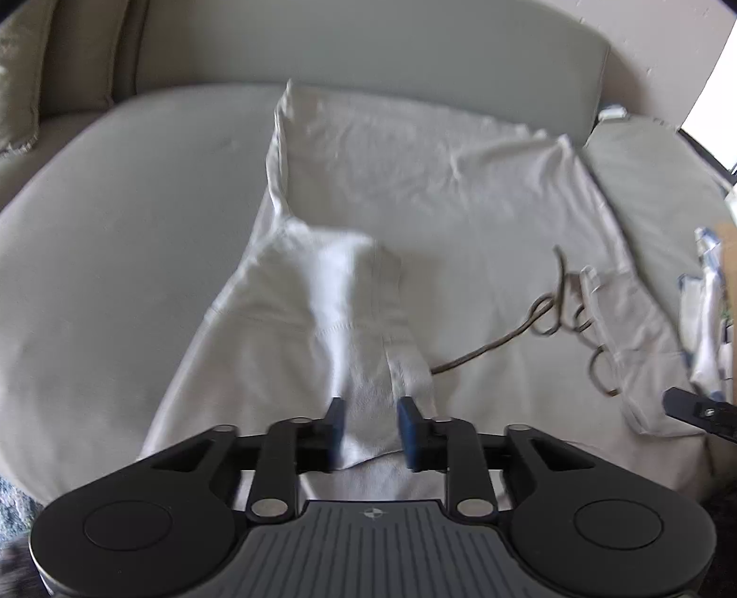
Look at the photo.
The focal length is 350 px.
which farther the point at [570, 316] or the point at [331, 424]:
The point at [570, 316]
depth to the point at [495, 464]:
8.6 centimetres
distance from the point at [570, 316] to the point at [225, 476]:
23.2 centimetres
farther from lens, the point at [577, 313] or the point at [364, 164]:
The point at [364, 164]
